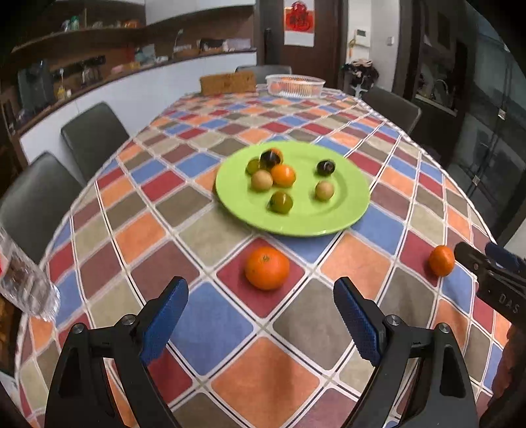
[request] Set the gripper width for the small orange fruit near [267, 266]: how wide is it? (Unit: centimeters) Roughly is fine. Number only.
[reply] 4
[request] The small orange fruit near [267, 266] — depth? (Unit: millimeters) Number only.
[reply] 172
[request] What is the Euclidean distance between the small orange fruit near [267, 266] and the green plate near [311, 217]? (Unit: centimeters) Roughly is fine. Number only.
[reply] 9
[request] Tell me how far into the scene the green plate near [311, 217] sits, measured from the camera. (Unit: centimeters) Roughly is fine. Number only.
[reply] 23
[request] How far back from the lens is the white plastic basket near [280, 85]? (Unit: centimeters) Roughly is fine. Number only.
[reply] 69
